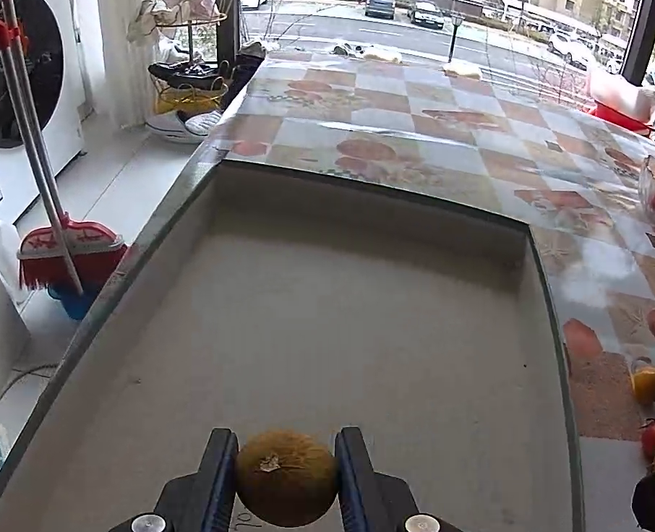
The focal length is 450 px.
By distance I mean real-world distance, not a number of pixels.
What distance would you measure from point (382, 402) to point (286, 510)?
0.110m

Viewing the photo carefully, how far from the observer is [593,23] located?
274.3 cm

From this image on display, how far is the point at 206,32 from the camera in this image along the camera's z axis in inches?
61.51

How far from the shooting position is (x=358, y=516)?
8.0 cm

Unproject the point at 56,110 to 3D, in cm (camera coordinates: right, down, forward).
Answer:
(-89.7, -56.5, 125.7)

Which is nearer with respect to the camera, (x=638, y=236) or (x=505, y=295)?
(x=505, y=295)

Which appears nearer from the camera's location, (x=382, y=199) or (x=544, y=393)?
(x=544, y=393)

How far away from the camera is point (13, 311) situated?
2.529ft

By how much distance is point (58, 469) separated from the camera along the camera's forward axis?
0.149 metres

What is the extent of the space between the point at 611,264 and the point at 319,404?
276 mm

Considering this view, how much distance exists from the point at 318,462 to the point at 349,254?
0.601 ft

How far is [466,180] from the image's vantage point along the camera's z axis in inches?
14.70

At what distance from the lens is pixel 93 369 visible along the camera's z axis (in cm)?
18.1

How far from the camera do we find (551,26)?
3.004 m

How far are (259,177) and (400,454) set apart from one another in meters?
0.188

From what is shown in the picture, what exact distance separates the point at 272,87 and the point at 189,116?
45.14 inches

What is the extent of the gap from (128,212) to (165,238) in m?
1.099

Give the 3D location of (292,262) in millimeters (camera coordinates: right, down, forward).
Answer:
(-21, -2, 263)

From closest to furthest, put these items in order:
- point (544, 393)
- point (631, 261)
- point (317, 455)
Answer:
point (317, 455)
point (544, 393)
point (631, 261)

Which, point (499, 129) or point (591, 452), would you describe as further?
point (499, 129)

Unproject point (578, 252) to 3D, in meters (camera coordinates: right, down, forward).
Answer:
(0.201, -0.017, 0.318)

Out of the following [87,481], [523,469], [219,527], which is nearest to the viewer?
[219,527]

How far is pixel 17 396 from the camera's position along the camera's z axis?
0.724 metres
